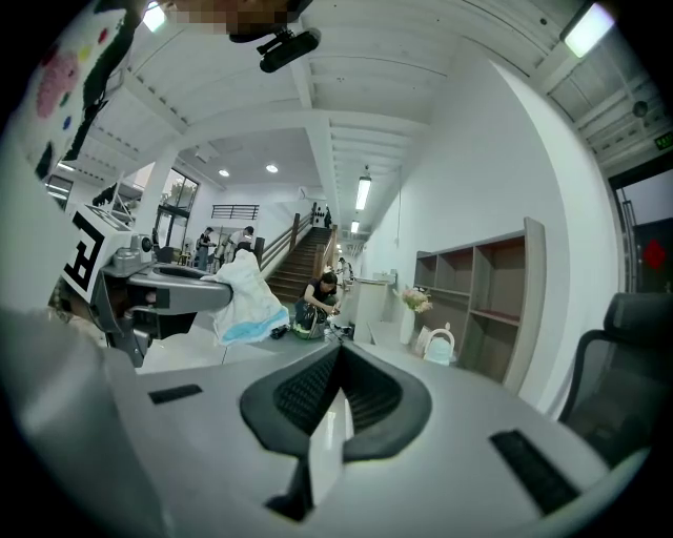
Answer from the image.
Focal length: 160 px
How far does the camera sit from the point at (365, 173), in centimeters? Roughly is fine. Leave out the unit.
270

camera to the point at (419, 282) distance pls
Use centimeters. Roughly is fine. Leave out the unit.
116

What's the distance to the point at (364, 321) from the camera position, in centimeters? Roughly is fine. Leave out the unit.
172

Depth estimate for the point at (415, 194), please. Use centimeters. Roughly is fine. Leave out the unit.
163

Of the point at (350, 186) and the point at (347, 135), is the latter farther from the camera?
no

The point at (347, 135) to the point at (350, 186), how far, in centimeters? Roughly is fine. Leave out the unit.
137

